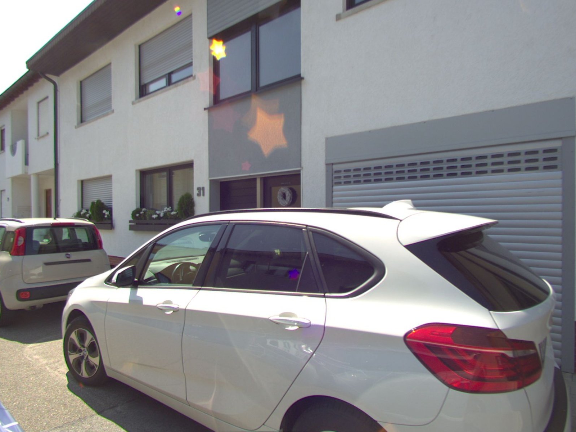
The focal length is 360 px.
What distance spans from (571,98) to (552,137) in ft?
1.15

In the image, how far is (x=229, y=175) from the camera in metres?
6.16

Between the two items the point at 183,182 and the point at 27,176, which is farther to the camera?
the point at 27,176

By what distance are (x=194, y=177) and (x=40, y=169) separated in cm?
886

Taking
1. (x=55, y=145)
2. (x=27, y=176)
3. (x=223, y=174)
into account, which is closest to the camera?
(x=223, y=174)

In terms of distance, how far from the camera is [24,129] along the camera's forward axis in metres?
15.0

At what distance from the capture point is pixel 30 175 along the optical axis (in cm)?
1295

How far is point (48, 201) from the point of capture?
15.4 metres

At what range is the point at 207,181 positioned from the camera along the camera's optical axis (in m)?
6.54

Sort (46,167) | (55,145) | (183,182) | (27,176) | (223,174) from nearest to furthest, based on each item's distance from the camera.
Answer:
(223,174), (183,182), (55,145), (46,167), (27,176)

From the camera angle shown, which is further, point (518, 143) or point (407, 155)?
point (407, 155)

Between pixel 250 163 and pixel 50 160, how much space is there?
30.8 ft

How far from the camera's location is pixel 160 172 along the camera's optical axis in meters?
8.05

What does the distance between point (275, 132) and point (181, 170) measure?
3216 millimetres

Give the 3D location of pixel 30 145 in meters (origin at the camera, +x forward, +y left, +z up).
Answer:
(15.15, 11.33, 3.02)

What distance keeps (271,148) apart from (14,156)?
43.8ft

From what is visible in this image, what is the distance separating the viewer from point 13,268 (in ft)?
15.7

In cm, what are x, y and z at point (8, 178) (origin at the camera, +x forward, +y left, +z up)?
(1423, 1163, 150)

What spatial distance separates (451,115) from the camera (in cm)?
403

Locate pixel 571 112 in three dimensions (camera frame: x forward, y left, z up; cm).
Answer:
(341, -256, 91)

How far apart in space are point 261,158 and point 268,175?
0.37 metres

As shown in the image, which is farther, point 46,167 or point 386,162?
point 46,167

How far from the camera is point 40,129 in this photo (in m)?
12.3
